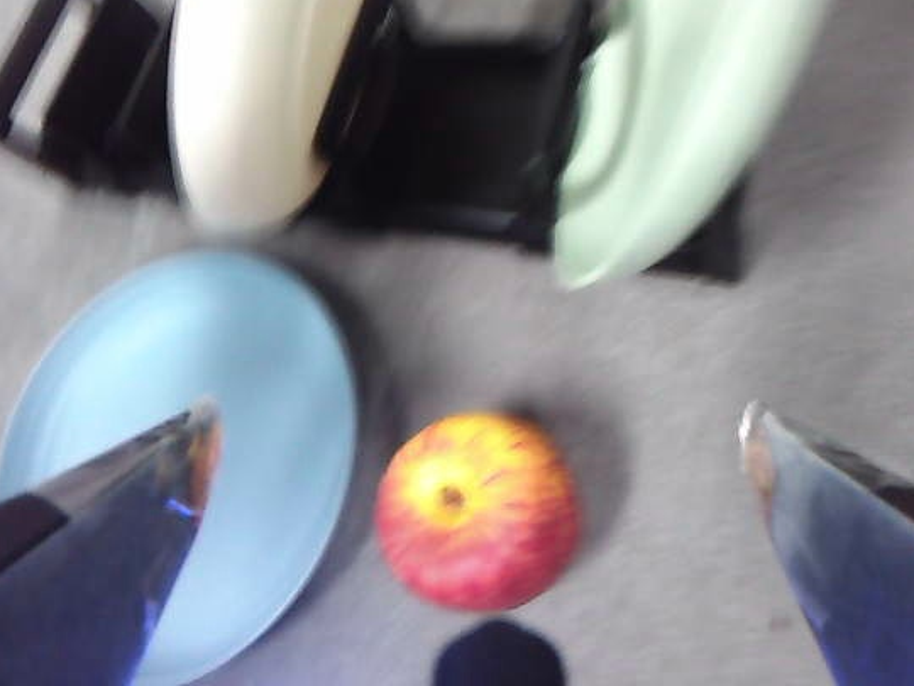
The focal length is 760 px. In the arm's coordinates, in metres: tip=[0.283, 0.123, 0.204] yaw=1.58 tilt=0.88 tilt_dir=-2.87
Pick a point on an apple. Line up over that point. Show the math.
Apple: pixel (478, 510)
Spot straight below the gripper: (630, 558)
Offset right in the picture ≈ -0.043 m
Offset up in the picture ≈ 0.009 m
Picture right, in the arm's axes = (cos(yaw), sin(yaw)) = (cos(1.58), sin(1.58)) = (-0.009, 1.000)
Picture up, in the arm's axes = (-sin(yaw), cos(yaw)) = (-1.000, -0.009)
Move = offset right × picture right + offset up × picture up = -0.043 × (-0.009, 1.000) + 0.009 × (-1.000, -0.009) = (-0.009, -0.043) m
Target = tip + move = (0.283, 0.123) + (-0.009, -0.043) = (0.274, 0.080) m
Length of the move = √((-0.009)² + (-0.043)²) = 0.044 m
Already lined up (within 0.02 m)? 0.044 ≥ 0.02, so no
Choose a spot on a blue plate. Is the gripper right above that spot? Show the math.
Blue plate: pixel (263, 398)
Spot straight below the gripper: (630, 558)
Offset right in the picture ≈ -0.172 m
Offset up in the picture ≈ 0.078 m
Picture right, in the arm's axes = (cos(yaw), sin(yaw)) = (cos(1.58), sin(1.58)) = (-0.009, 1.000)
Picture up, in the arm's axes = (-sin(yaw), cos(yaw)) = (-1.000, -0.009)
Move = offset right × picture right + offset up × picture up = -0.172 × (-0.009, 1.000) + 0.078 × (-1.000, -0.009) = (-0.076, -0.173) m
Target = tip + move = (0.283, 0.123) + (-0.076, -0.173) = (0.207, -0.050) m
Length of the move = √((-0.076)² + (-0.173)²) = 0.189 m
Lined up (within 0.02 m)? 0.189 ≥ 0.02, so no
